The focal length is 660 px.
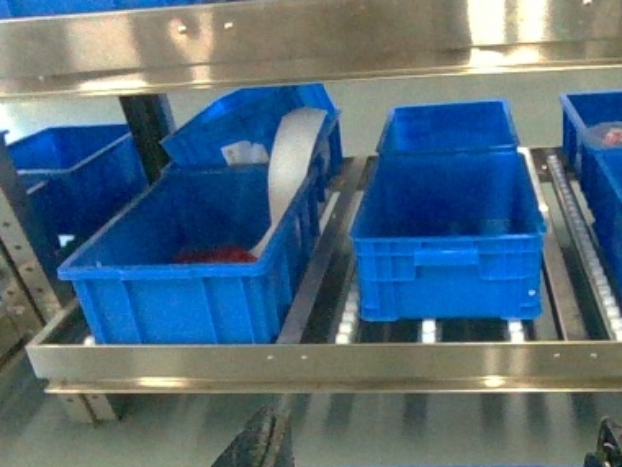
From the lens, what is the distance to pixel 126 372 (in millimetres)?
1202

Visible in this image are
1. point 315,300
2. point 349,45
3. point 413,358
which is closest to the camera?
point 349,45

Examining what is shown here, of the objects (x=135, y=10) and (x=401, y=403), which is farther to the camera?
(x=401, y=403)

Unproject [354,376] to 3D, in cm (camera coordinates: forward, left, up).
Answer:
(110.0, -7.3, -24.1)

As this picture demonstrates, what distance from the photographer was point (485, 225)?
1466mm

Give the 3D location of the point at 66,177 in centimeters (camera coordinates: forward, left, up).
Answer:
(164.9, 57.3, 12.8)

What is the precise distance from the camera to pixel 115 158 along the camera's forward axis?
1837mm

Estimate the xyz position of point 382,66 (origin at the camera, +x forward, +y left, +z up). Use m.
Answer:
(0.797, -0.086, 0.199)

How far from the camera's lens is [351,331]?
1.171m

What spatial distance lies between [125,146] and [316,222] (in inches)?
26.60

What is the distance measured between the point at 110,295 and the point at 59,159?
43.10 inches

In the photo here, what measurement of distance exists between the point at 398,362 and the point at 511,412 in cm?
44.7

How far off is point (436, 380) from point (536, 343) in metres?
0.178

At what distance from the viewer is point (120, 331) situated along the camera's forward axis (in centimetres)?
118.3

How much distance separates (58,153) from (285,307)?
121.5 cm

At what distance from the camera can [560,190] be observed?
162.8cm

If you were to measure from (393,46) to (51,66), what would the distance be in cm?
43.8

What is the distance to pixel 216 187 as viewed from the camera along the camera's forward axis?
155.9cm

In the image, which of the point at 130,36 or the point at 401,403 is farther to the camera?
the point at 401,403

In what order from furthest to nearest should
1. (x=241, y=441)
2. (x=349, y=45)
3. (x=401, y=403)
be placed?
1. (x=401, y=403)
2. (x=349, y=45)
3. (x=241, y=441)

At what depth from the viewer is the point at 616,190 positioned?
3.779 ft

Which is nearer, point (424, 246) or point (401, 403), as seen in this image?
point (424, 246)

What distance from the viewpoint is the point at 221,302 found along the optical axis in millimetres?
1104
